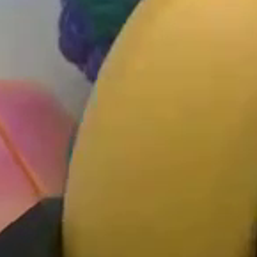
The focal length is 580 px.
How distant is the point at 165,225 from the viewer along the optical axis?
0.084 metres

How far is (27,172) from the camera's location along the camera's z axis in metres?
0.162

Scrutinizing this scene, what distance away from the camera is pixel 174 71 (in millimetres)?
81

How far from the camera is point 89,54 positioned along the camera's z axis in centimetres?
16.0

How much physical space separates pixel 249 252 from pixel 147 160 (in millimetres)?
23

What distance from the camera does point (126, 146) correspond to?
8.3cm

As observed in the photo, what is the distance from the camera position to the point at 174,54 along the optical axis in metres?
0.081

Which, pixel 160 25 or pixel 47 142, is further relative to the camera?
pixel 47 142

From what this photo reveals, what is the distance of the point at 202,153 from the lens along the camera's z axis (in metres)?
0.082

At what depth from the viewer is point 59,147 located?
16.7 centimetres

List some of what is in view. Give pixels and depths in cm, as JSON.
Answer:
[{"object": "yellow banana", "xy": [190, 133], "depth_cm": 8.1}]

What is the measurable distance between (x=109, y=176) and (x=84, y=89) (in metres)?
0.133

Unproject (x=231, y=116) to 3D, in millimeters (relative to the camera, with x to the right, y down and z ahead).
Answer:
(14, -2, 81)

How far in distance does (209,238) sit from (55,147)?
0.291 ft

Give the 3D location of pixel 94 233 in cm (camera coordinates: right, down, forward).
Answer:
(-0.5, 1.6, 8.7)

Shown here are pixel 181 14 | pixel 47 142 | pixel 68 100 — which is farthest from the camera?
pixel 68 100

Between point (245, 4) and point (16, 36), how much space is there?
0.158m
